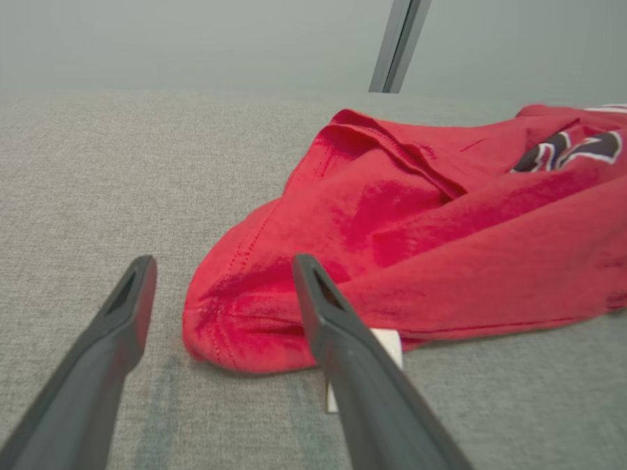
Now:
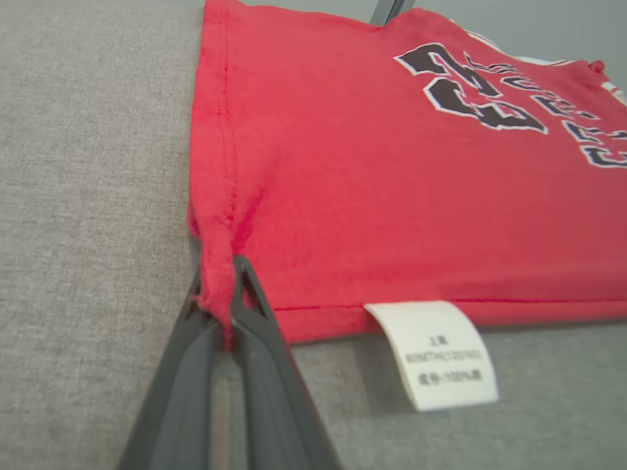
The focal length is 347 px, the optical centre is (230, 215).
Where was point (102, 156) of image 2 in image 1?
[137, 241]
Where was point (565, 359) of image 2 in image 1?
[532, 392]
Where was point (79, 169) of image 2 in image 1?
[120, 253]
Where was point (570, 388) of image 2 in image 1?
[536, 418]
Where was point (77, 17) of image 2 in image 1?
[112, 119]
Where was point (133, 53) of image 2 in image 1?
[158, 148]
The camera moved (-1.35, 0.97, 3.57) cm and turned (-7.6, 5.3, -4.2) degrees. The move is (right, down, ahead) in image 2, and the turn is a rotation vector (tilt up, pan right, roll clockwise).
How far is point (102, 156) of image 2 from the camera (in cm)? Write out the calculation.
Match in image 1: (137, 241)
Lens distortion: small
Without the rotation = (137, 241) rotated by (7.6, -5.3, 4.2) degrees = (102, 187)
Parallax in y = 187 - 156 = 31 px
Pixels from centre = 187 - 215 = -28 px
Depth = (focal length × move down - pixels from centre × move ahead) / parallax = (347 × 0.97 - (-28) × 3.57) / 31 = (336.59 - (-99.96)) / 31 = 436.55 / 31 = 14.1 cm
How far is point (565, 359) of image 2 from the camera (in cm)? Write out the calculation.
Match in image 1: (532, 392)
Lens distortion: too large to triangulate
Estimated depth ≈ 11.0 cm
